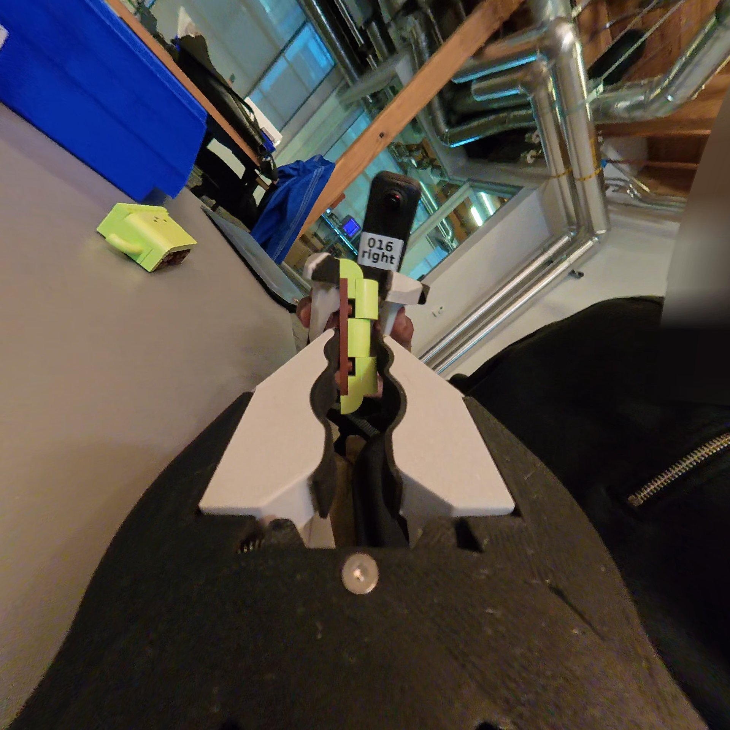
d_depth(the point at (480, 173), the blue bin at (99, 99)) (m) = 3.260
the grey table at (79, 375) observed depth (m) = 0.137
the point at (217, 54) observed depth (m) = 4.922
